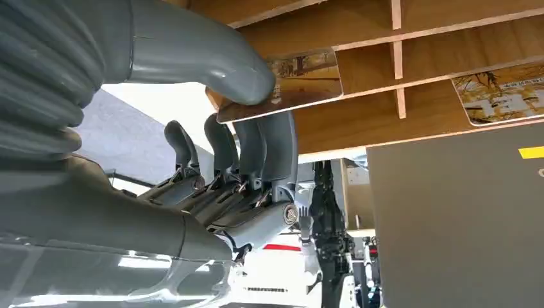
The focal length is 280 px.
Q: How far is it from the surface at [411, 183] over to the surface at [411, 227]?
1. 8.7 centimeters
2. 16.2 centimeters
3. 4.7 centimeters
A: 3
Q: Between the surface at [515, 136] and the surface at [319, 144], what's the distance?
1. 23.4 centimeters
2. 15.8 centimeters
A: 1
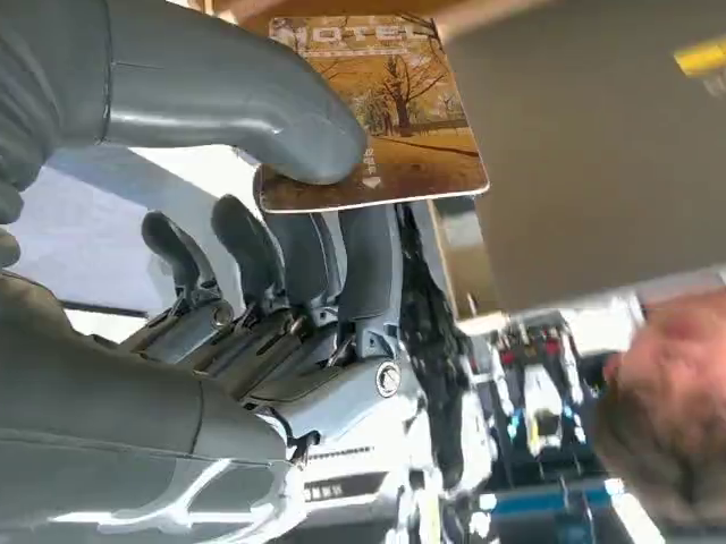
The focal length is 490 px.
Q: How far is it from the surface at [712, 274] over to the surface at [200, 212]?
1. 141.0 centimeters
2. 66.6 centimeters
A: 1
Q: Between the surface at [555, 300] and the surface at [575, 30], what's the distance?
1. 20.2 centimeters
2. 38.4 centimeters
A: 1
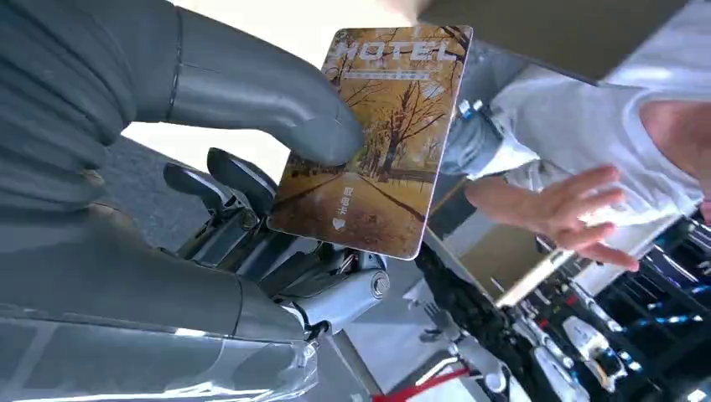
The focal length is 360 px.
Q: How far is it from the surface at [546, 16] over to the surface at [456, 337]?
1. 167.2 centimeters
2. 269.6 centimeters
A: 1
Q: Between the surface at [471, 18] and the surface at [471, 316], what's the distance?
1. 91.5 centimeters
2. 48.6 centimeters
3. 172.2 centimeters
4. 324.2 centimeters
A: 3
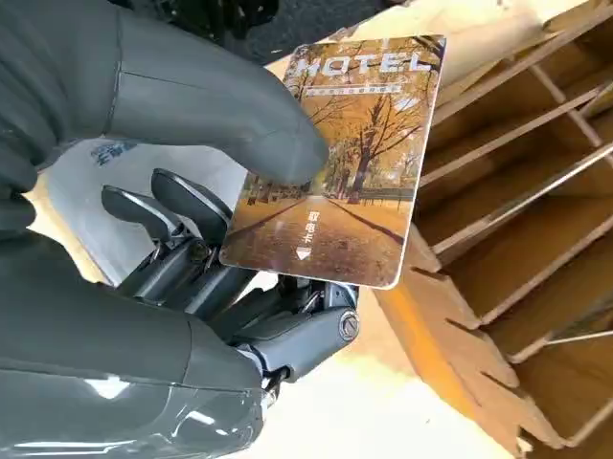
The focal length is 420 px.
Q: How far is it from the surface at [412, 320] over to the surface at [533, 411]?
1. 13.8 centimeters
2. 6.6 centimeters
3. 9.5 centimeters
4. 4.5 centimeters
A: 3
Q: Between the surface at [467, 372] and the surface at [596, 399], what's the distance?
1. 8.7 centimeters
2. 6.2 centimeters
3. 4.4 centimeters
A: 2
